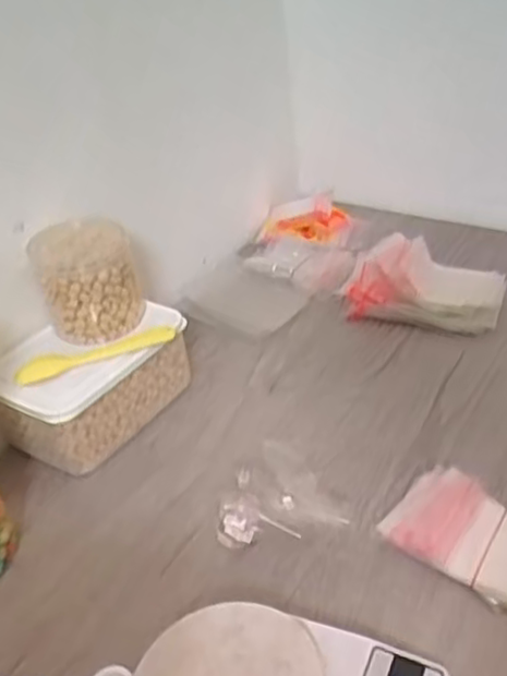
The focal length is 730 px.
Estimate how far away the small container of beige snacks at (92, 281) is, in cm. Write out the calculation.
Edges: (69, 220), (111, 341)
True size ≈ 13.3 cm
Apparent size = sqrt((111 - 69)^2 + (341 - 220)^2) = 128 px
Distance = focal length * true size / apparent size = 730 * 13.3 / 128 = 75.9 cm
